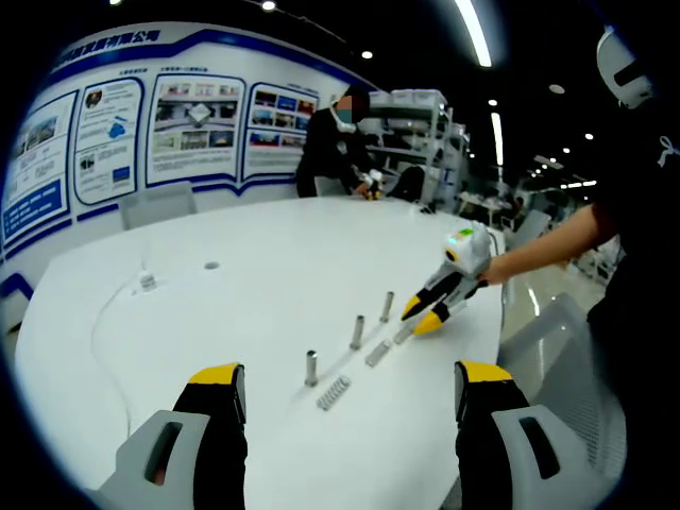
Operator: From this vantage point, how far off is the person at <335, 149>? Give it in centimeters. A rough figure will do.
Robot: The depth is 142 cm.
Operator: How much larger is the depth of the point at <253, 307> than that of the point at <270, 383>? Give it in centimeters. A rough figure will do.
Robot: I'd say 13 cm.
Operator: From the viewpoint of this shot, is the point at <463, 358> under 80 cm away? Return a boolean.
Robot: true
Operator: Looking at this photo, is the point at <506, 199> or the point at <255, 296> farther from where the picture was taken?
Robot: The point at <506, 199> sits farther back.
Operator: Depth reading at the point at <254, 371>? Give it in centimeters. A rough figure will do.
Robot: Roughly 25 cm from the viewpoint.
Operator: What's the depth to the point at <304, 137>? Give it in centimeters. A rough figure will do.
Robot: Roughly 243 cm.
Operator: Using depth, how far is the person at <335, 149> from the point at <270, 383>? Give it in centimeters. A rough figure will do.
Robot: That's roughly 149 cm.
